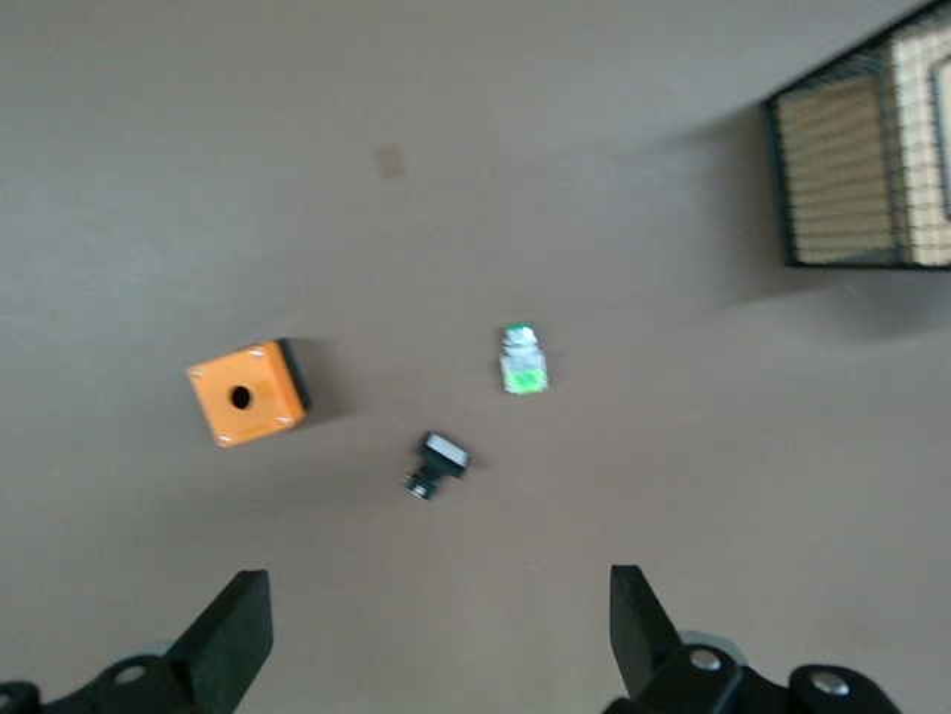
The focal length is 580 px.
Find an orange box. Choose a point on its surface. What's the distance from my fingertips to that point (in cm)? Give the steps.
Where the fingertips would meet: at (444, 581), depth ≈ 16.4 cm
Orange box: at (248, 394), depth ≈ 51.1 cm
Ahead = object depth − fingertip depth = 51.1 − 16.4 = 34.7 cm
Right of the fingertips ≈ -19.5 cm
Down from the fingertips ≈ -3.4 cm
Distance = √(ahead² + right² + down²) = √(34.7² + (-19.5)² + (-3.4)²) = 39.9 cm
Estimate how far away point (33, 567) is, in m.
0.60
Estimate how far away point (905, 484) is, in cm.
58.3
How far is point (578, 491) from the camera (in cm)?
58.7
